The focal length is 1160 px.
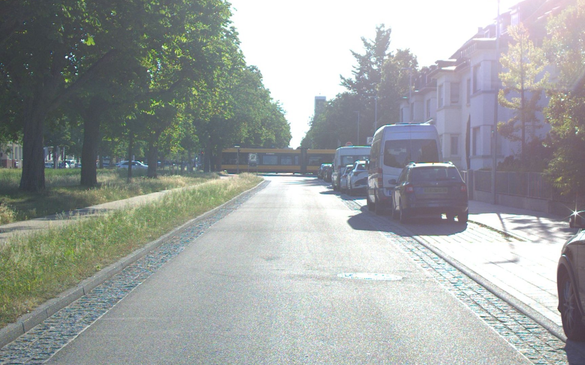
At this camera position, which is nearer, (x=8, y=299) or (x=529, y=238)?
(x=8, y=299)

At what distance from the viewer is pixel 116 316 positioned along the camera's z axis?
37.5ft

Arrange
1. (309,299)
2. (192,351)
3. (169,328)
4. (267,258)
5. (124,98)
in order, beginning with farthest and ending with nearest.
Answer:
(124,98) > (267,258) > (309,299) > (169,328) > (192,351)

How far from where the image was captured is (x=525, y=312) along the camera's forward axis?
12.4m

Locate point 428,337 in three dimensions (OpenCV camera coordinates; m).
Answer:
(1.22, 1.38, 10.42)

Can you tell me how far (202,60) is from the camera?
149 ft

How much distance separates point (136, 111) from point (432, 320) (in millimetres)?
36479

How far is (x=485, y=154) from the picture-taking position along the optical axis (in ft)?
191

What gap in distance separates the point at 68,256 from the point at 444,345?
26.2 feet

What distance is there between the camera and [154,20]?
110 feet

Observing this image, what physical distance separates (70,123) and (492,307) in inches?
1378

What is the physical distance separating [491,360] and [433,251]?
38.8 ft

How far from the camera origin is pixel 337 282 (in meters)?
14.7

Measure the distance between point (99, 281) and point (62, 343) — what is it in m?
4.43

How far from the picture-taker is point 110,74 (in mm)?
38932

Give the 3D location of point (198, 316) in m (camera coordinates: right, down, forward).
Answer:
(-0.92, 1.30, 11.35)

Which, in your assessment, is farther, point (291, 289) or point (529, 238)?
point (529, 238)

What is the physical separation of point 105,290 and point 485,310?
180 inches

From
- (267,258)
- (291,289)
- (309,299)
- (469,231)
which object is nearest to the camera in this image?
(309,299)

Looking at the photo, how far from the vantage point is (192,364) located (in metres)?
8.63

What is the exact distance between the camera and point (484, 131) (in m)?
57.9

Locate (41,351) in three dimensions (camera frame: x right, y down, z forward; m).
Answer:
(-2.02, 1.36, 9.36)
